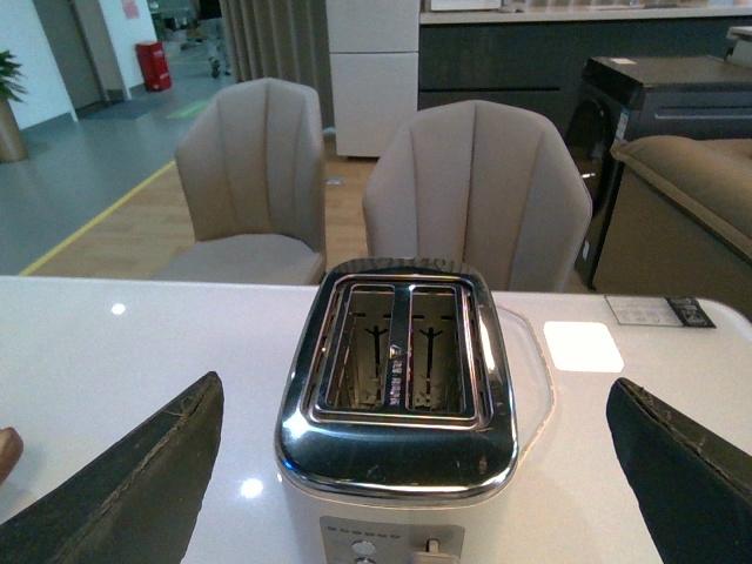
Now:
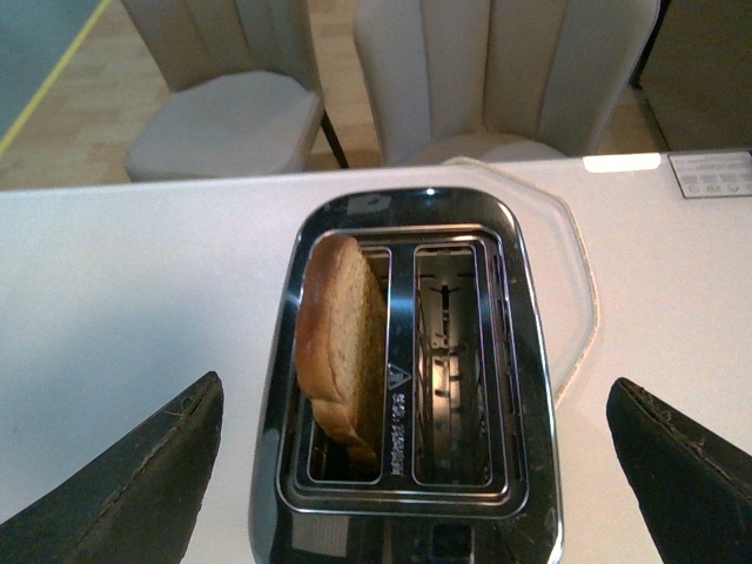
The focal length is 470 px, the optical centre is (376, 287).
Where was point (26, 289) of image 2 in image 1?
[54, 348]
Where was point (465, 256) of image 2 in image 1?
[448, 297]
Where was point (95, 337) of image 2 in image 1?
[110, 389]
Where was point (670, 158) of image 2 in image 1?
[606, 297]
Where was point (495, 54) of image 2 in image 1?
[471, 232]
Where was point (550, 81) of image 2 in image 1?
[515, 256]
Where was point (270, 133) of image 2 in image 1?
[278, 278]
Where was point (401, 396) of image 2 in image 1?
[399, 363]
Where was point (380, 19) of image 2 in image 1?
[384, 194]
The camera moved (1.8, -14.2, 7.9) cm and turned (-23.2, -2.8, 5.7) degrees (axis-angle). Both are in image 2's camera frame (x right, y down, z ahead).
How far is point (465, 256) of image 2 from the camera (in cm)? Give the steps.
Match in image 1: (448, 297)
Lens distortion: small
Without the rotation = (448, 297) rotated by (23.2, 2.8, -5.7) degrees = (469, 87)
Disparity in y = 87 - 256 = -169 px
Pixels from centre = 87 - 287 = -200 px
Depth = (focal length × move down - pixels from centre × move ahead) / disparity = (470 × (-14.2) - (-200) × 7.9) / (-169) = (-6674 - (-1580)) / (-169) = -5094 / (-169) = 30.1 cm
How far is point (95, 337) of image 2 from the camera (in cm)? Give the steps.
Match in image 1: (110, 389)
Lens distortion: small
Without the rotation = (110, 389) rotated by (23.2, 2.8, -5.7) degrees = (145, 220)
Disparity in y = 220 - 337 = -117 px
Pixels from centre = 220 - 287 = -67 px
Depth = (focal length × move down - pixels from centre × move ahead) / disparity = (470 × (-14.2) - (-67) × 7.9) / (-117) = (-6674 - (-529.3)) / (-117) = -6144.7 / (-117) = 52.5 cm
